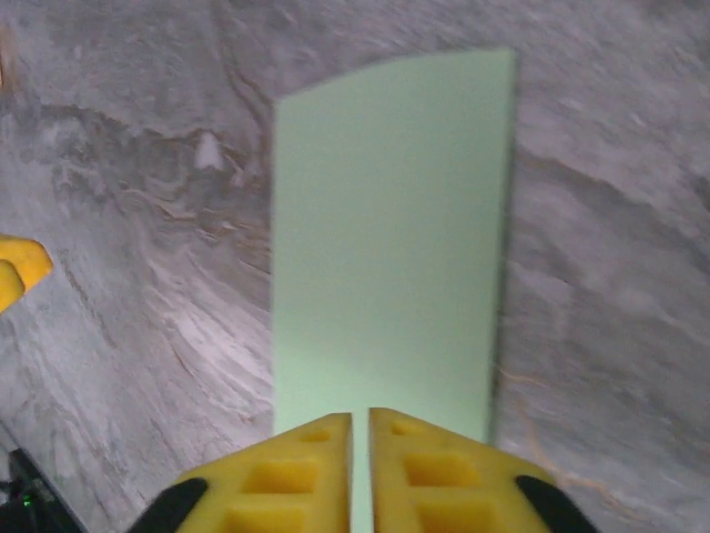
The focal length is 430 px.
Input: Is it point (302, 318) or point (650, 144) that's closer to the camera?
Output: point (650, 144)
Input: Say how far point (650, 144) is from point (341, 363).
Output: about 11.6 centimetres
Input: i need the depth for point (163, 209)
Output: about 23.8 centimetres
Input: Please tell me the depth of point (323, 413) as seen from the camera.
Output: about 17.0 centimetres
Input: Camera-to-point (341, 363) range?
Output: about 16.2 centimetres
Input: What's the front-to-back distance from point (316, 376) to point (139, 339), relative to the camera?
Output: about 9.7 centimetres
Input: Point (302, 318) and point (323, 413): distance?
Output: about 3.8 centimetres
